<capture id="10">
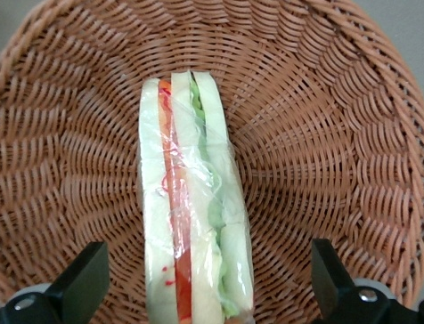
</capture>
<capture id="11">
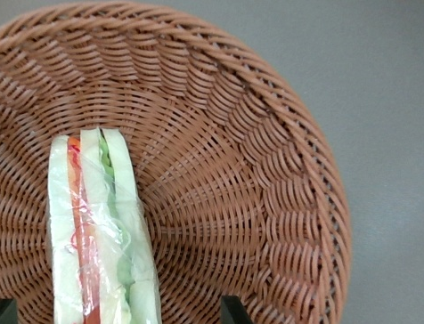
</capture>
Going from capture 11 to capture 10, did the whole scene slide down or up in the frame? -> Up.
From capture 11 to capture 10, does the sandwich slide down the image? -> No.
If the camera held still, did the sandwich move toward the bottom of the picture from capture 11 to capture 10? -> No.
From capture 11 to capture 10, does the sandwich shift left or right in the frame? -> Right.
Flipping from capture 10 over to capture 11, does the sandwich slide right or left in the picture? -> Left.
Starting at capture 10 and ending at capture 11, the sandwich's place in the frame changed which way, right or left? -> Left.
